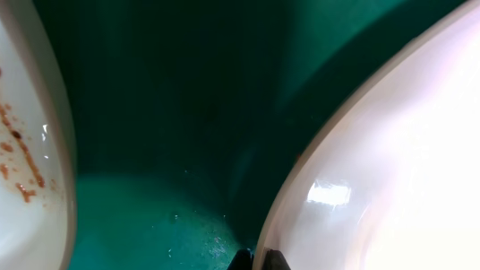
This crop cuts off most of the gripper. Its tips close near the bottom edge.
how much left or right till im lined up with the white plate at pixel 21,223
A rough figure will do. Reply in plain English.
To line the gripper up with the white plate at pixel 21,223, it needs to move 3 in to the left.
